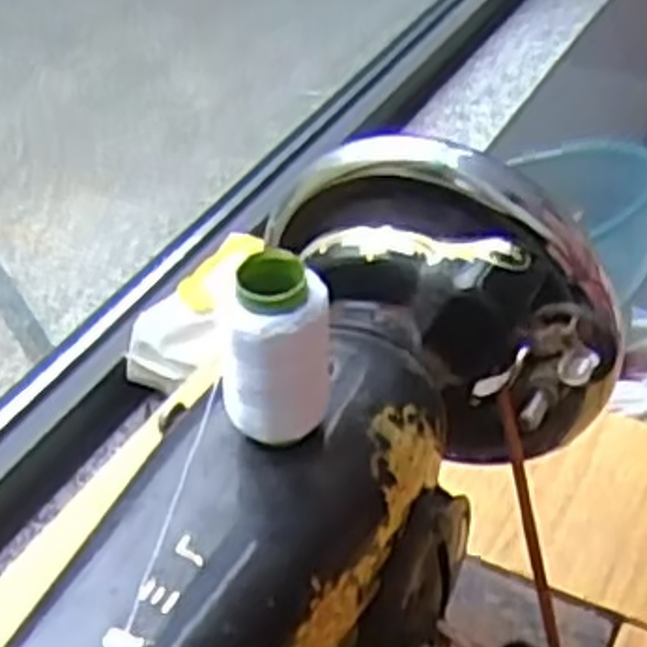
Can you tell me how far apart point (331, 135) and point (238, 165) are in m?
1.255

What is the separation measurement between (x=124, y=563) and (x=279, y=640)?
4.4cm

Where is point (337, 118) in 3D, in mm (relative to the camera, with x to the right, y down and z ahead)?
(15, -242, 1287)

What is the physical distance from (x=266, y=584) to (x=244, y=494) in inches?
1.10

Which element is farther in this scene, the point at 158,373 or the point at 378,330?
the point at 158,373

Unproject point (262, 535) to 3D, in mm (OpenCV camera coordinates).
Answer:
(-16, 55, 278)

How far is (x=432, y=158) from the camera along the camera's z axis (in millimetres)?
358

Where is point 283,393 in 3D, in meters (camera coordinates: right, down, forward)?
(-0.010, 0.018, 0.277)

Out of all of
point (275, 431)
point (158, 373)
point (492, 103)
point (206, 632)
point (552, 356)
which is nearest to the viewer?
point (206, 632)

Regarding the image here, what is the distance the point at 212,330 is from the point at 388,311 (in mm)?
567

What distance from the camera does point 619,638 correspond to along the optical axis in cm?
46.0

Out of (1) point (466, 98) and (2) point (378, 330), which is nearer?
(2) point (378, 330)

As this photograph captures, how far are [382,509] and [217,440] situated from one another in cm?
4.9

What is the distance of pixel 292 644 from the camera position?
0.273m

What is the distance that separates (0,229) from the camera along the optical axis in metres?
2.378

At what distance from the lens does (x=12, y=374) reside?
199.3 cm

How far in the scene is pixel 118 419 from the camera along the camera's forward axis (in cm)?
91.6

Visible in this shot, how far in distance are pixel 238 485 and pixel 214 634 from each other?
45 mm

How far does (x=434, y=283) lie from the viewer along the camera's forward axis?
1.106 ft

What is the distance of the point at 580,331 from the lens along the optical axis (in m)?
0.333

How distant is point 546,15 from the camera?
5.061 ft

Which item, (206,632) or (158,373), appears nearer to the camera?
(206,632)

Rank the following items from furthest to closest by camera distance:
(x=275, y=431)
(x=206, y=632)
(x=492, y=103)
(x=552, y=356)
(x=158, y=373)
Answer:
(x=492, y=103) > (x=158, y=373) > (x=552, y=356) > (x=275, y=431) > (x=206, y=632)
